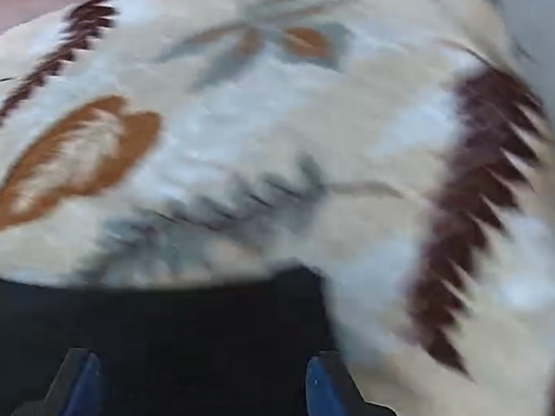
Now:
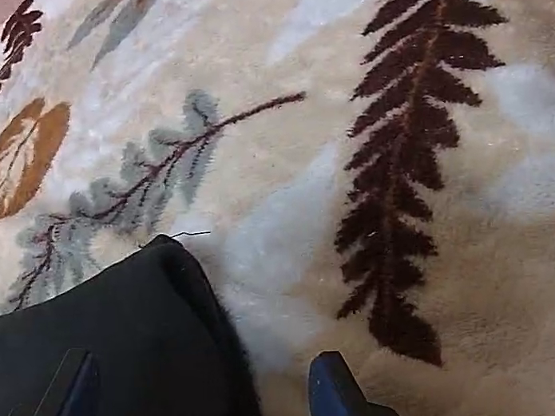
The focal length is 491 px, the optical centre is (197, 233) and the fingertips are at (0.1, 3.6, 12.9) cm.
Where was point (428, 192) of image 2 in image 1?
[467, 277]
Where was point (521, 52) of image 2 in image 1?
[533, 208]
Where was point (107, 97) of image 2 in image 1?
[208, 126]
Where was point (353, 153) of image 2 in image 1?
[424, 240]
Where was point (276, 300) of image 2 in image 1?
[366, 322]
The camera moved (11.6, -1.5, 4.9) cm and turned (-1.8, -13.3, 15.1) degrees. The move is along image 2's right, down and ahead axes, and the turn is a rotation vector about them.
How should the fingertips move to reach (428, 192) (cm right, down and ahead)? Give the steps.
In image 1: (467, 277)
Lens distortion: too large to triangulate
Depth by eye ≈ 13.8 cm
Right of the camera ≈ 7.0 cm
Down from the camera ≈ -1.2 cm
Offset = (right, down, depth) − fingertips = (7.0, -1.2, 13.8) − (0.1, 3.6, 12.9) = (6.9, -4.8, 0.9) cm
Between the fingers? no
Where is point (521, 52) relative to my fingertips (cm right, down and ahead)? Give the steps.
In image 1: (533, 208)
Lens distortion: too large to triangulate
Depth by eye ≈ 12.7 cm
Right of the camera ≈ 10.6 cm
Down from the camera ≈ -5.9 cm
Offset = (right, down, depth) − fingertips = (10.6, -5.9, 12.7) − (0.1, 3.6, 12.9) = (10.5, -9.5, -0.2) cm
Between the fingers? no
